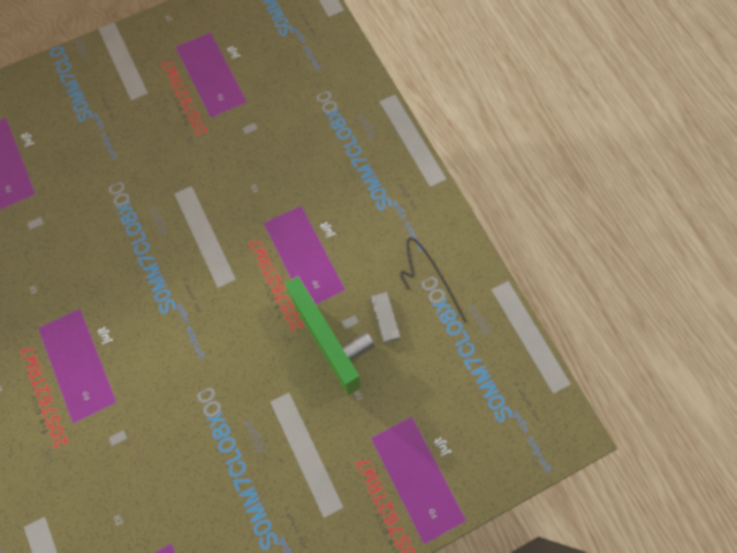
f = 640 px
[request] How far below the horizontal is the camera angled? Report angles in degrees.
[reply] ~72 deg.
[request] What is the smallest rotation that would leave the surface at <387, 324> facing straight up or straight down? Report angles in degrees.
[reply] ~1 deg.
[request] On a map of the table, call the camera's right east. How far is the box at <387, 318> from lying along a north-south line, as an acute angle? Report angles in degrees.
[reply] ~15 deg.
